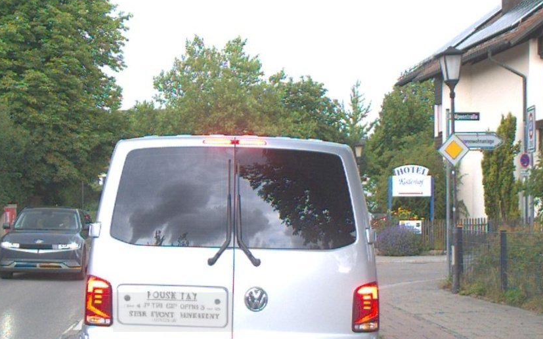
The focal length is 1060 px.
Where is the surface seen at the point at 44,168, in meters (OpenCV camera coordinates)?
(-10.23, -0.05, 47.32)

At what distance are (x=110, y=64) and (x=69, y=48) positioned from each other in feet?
16.1

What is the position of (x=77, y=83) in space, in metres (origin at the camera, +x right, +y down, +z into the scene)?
(-8.82, -3.73, 47.74)

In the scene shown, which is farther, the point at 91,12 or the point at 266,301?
the point at 91,12

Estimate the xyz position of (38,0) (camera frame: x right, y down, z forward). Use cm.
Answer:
(-1081, -750, 4871)

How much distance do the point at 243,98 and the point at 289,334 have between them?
73.9 meters

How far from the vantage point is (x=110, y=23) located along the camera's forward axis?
52.7 metres

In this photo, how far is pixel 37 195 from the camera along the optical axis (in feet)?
182

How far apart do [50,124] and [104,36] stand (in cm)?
676

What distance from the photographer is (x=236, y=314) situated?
19.8 ft

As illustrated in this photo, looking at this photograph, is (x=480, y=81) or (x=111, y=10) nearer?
(x=480, y=81)

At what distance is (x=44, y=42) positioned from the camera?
4768 cm

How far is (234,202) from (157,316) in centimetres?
77

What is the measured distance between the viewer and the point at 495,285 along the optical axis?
17545 millimetres

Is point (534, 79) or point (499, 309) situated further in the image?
point (534, 79)

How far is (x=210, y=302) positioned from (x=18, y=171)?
136ft

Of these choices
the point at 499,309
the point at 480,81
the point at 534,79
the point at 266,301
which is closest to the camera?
the point at 266,301

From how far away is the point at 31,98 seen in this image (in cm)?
4580

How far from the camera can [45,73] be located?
48083mm

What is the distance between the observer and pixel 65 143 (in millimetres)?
47563

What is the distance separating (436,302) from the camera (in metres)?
17.1

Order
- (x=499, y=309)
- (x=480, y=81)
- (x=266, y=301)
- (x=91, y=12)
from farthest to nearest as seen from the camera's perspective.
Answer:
(x=91, y=12)
(x=480, y=81)
(x=499, y=309)
(x=266, y=301)

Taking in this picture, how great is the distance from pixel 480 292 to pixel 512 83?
2260 cm
